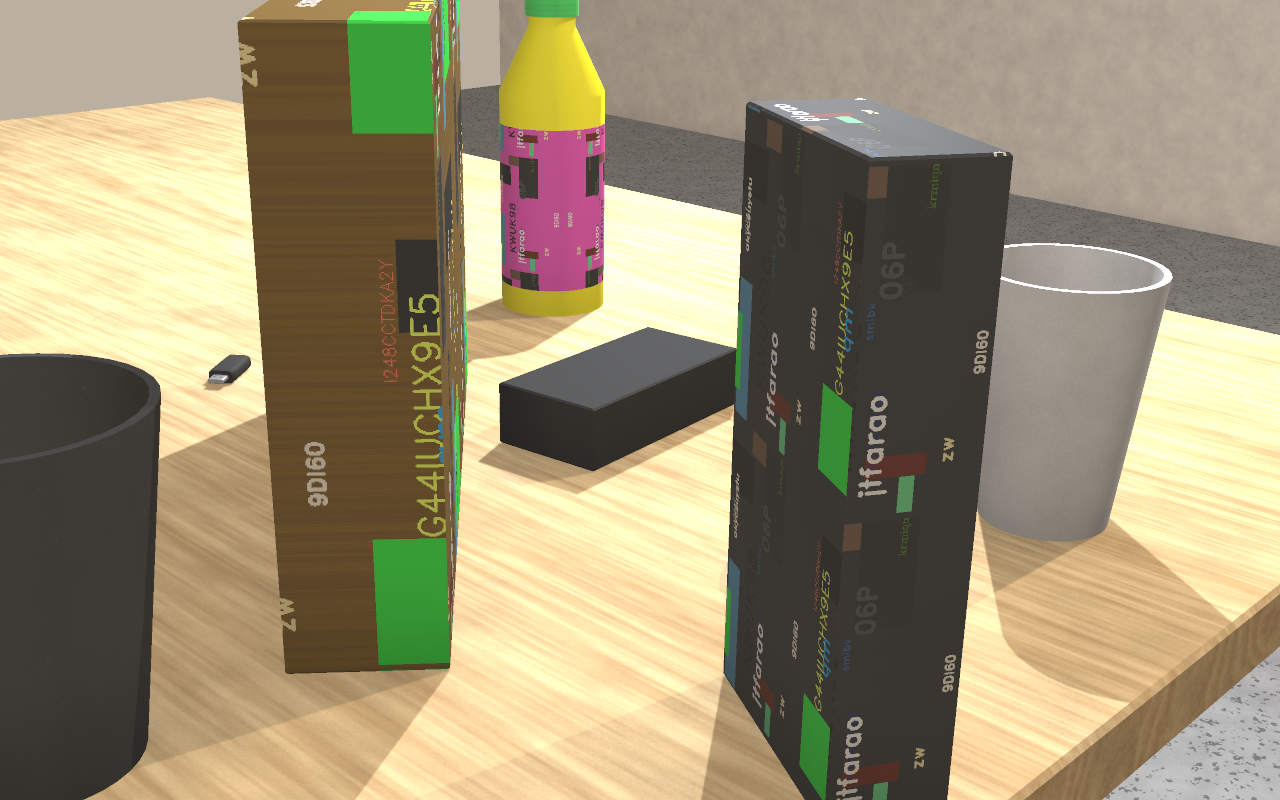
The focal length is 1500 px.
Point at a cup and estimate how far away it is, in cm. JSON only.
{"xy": [1066, 385], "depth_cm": 55.9}
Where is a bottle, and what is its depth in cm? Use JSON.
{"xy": [552, 169], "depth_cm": 83.1}
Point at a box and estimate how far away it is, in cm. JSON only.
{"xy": [616, 397], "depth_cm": 65.1}
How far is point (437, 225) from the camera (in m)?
0.445
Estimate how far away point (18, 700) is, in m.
0.396
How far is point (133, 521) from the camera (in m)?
0.403
